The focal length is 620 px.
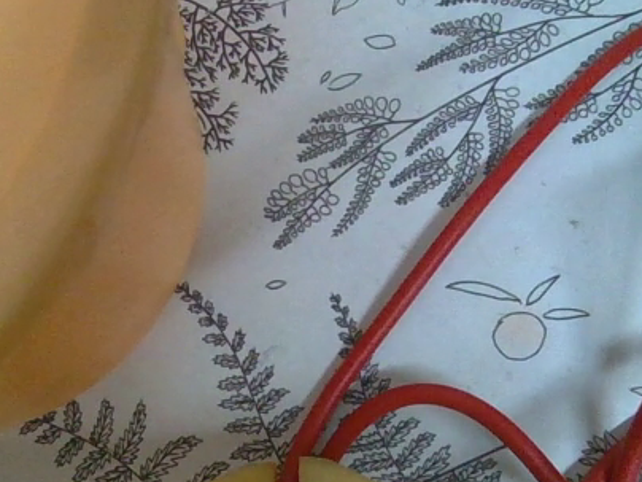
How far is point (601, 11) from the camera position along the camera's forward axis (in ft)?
0.383

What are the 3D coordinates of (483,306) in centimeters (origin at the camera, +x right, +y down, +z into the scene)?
(2.7, 1.1, 10.4)

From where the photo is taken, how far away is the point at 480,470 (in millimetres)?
97

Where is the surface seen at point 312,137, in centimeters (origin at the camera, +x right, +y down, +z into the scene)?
(-0.2, -1.8, 11.2)

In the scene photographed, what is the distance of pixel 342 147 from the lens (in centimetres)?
11.2

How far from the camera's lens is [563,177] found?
0.357 feet

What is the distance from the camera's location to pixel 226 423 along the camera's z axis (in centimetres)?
10.0

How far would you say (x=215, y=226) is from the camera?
4.28 inches

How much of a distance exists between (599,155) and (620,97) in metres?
0.011

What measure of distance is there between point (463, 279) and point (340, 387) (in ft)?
0.089

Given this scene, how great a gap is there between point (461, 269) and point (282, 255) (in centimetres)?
3.0

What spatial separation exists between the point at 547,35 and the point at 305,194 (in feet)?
0.172

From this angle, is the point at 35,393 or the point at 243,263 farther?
the point at 243,263

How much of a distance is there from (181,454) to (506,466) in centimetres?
5.2

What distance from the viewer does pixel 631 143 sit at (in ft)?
0.360

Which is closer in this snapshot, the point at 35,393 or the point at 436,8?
the point at 35,393

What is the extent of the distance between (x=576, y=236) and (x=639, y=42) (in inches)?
1.49

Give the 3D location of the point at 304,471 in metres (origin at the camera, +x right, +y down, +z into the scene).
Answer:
(-0.002, 0.033, 0.086)

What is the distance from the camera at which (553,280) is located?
10.4 centimetres

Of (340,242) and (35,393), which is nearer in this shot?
(35,393)

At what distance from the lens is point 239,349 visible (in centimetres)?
10.3
